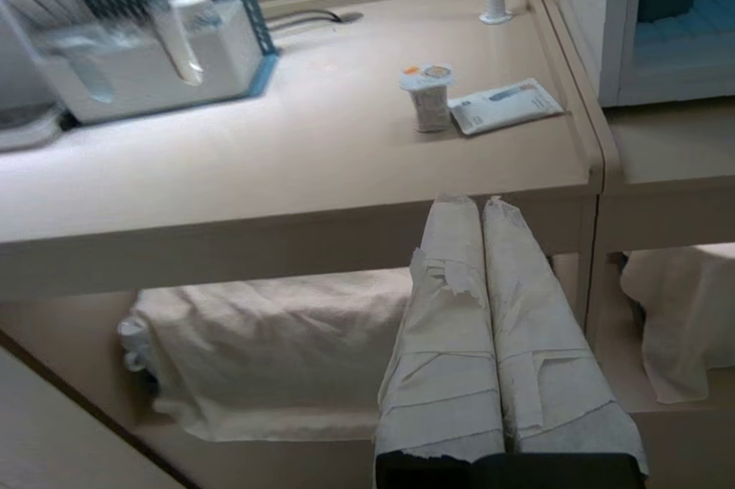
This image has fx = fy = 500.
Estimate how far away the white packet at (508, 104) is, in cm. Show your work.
True size ~ 11.8 cm
Opposite edges: (456, 118), (549, 94)
Size in pixels = sqrt((549 - 456)**2 + (118 - 94)**2) = 96 px
Distance = focal length * true size / size in pixels = 500 * 11.8 / 96 = 61.5 cm
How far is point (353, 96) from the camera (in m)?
0.698
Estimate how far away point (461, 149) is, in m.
0.555
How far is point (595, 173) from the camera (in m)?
0.471
